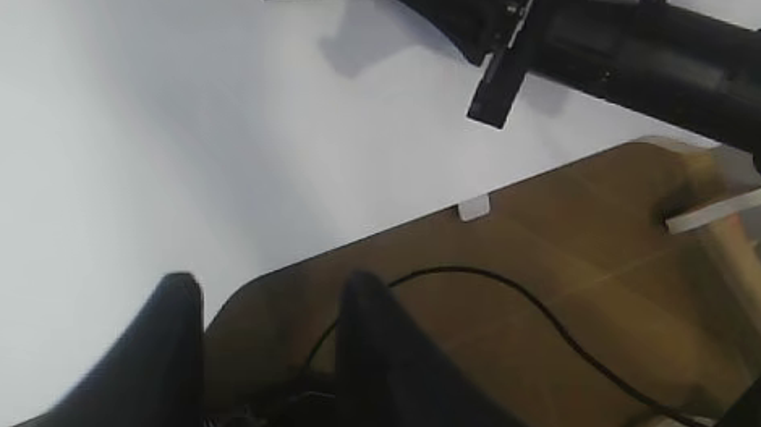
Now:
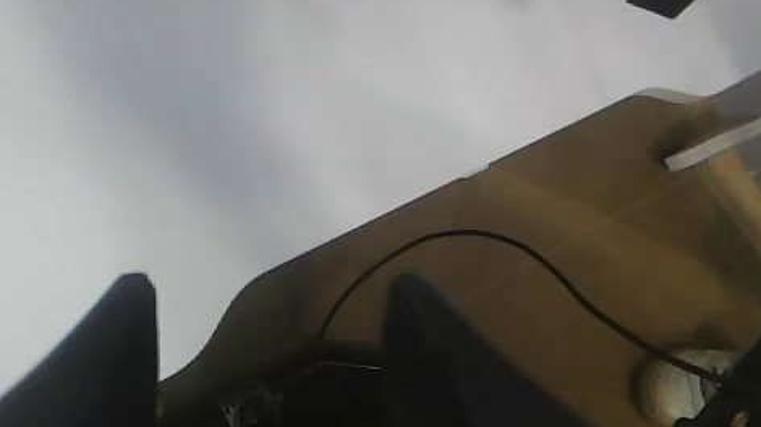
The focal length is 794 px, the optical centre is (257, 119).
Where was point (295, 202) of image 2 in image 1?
[300, 221]
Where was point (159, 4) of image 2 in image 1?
[186, 23]
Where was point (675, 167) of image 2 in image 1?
[676, 229]
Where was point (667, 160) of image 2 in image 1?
[668, 222]
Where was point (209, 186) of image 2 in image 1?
[220, 199]
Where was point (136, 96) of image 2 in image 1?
[158, 107]
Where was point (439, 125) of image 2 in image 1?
[443, 159]
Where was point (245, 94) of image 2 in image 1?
[260, 114]
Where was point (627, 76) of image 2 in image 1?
[628, 129]
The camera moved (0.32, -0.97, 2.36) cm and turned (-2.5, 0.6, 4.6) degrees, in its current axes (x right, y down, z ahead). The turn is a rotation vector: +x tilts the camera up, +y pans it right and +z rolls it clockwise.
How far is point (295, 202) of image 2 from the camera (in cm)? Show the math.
Same point in image 1: (300, 221)
Lens distortion: small
With the camera's turn undone = (300, 221) rotated by (2.5, -0.6, -4.6) degrees = (298, 183)
Shift in y = 183 − 202 = -19 px
Pixels from centre = 183 − 119 = 64 px
Depth = (focal length × move down − pixels from centre × move ahead) ÷ shift = (794 × (-0.97) − 64 × 2.36) ÷ (-19) = (-770.18 − 151.04) ÷ (-19) = -921.22 ÷ (-19) = 48.5 cm
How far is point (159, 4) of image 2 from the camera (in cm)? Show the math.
Same point in image 1: (186, 23)
Lens distortion: small
With the camera's turn undone = (186, 23) rotated by (2.5, -0.6, -4.6) degrees = (168, -6)
Shift in y = -6 − 4 = -10 px
Pixels from centre = -6 − 119 = -125 px
Depth = (focal length × move down − pixels from centre × move ahead) ÷ shift = (794 × (-0.97) − (-125) × 2.36) ÷ (-10) = (-770.18 − (-295)) ÷ (-10) = -475.18 ÷ (-10) = 47.5 cm
